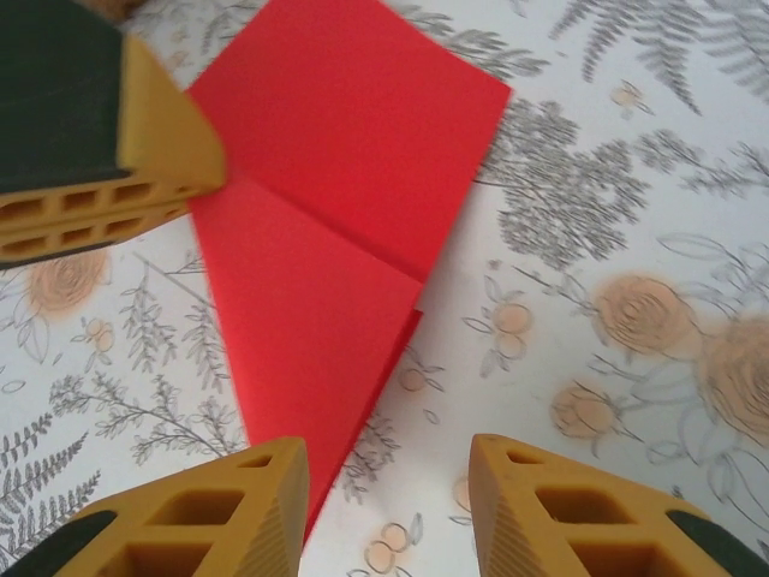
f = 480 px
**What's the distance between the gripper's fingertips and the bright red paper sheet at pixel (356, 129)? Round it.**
0.12 m

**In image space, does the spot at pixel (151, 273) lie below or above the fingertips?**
above

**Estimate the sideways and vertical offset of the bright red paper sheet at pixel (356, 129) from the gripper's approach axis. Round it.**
0.01 m to the left, 0.05 m up

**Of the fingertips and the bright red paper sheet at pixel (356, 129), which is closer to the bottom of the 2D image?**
the fingertips

